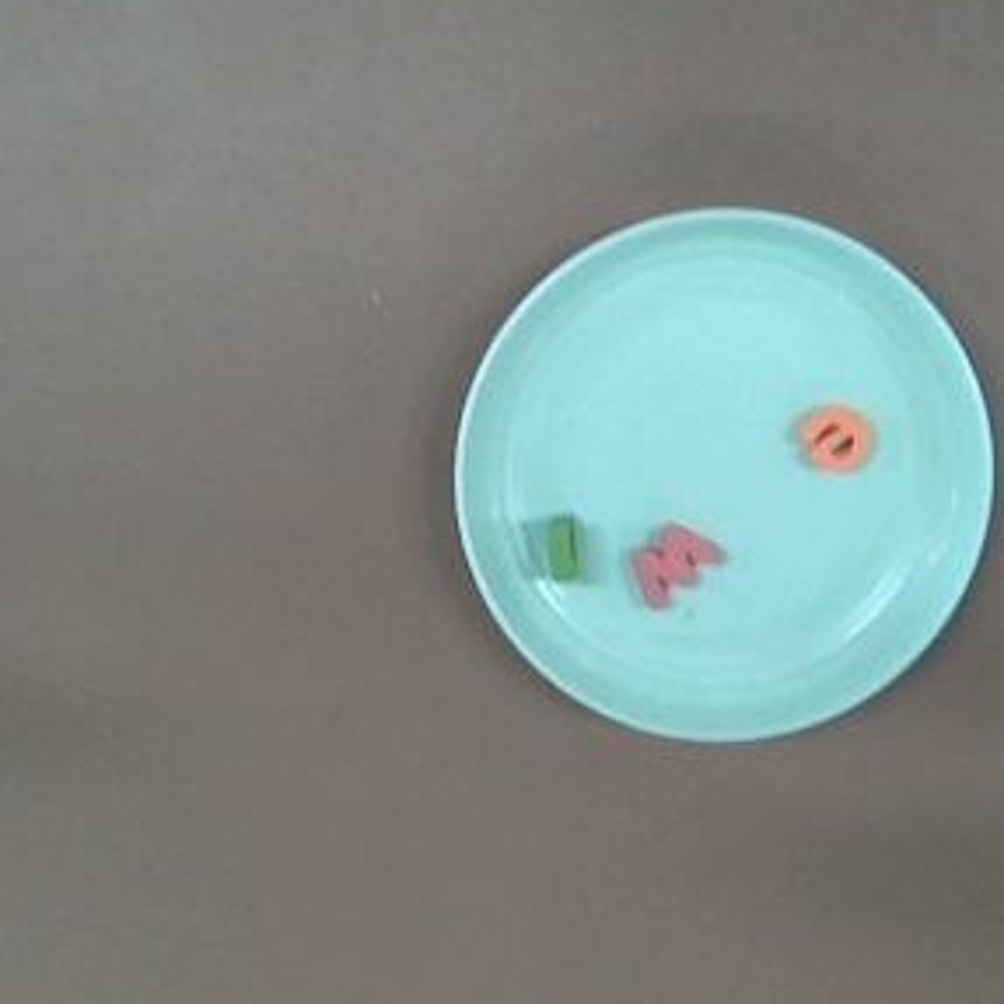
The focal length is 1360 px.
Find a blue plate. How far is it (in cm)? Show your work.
Location: (645, 386)
Endpoints: (456, 475), (991, 475)
Span in pixels = 991 - 456 = 535 px
Actual span ≈ 19.8 cm
Distance = focal length * actual span / span in pixels = 1360 * 19.8 / 535 = 50.3 cm
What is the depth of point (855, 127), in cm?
49.6
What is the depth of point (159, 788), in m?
0.580
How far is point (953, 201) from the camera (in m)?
0.498
